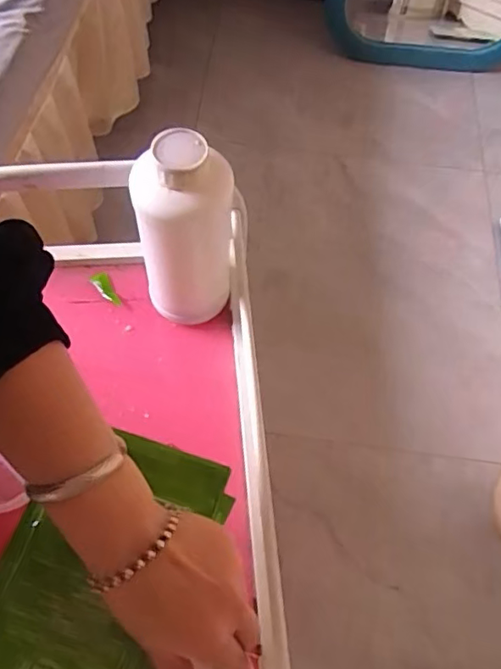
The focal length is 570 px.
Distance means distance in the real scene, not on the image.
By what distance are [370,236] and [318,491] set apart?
0.747 metres

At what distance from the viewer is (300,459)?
4.215 ft

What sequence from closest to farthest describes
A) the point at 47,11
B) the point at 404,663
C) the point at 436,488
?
the point at 47,11, the point at 404,663, the point at 436,488

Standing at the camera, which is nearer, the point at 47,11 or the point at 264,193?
the point at 47,11

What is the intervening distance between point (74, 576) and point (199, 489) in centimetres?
9.8

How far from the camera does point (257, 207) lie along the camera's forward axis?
1630mm

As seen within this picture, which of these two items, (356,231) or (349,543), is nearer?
(349,543)

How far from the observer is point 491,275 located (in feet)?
4.964

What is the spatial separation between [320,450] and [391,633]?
0.378 meters

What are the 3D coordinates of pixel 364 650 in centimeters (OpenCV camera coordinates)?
(21.9, 61.1, 113.1)

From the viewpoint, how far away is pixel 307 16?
1884mm

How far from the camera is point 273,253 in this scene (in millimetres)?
1609

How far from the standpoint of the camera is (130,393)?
592mm

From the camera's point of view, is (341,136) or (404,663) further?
(341,136)

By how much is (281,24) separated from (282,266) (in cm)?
88.0

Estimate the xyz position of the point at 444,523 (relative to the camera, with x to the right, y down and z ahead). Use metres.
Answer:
(0.432, 0.420, 1.296)

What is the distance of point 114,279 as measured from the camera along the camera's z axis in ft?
2.122

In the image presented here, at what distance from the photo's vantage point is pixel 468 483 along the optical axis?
1299 millimetres

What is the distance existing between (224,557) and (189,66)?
1.748m

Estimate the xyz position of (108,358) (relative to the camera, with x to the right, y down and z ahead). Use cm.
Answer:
(-15.3, 2.5, 60.7)

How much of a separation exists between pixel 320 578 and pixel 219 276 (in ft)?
2.853

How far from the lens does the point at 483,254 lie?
154.1 cm

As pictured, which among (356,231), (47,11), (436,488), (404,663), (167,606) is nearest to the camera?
(167,606)
